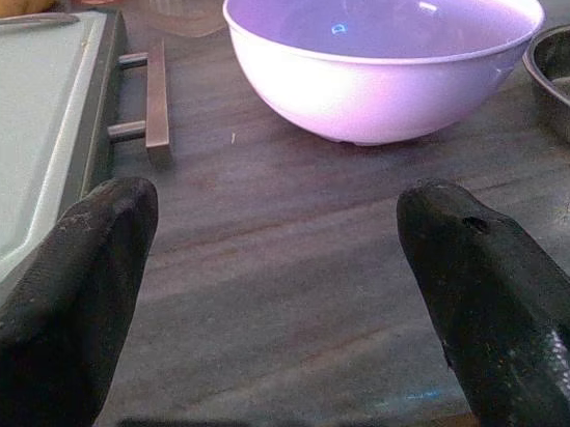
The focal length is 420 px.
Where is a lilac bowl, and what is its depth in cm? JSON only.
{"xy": [382, 44], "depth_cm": 24.3}
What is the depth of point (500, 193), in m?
0.170
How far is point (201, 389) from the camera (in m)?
0.118
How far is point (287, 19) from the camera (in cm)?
22.9
